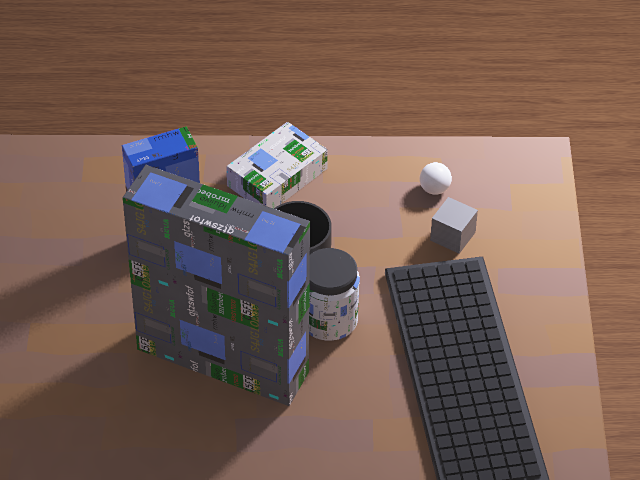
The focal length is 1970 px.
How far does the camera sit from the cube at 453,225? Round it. 8 feet.
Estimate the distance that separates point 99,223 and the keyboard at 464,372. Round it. 2 feet.
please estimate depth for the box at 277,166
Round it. 9 feet.
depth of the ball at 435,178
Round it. 9 feet.
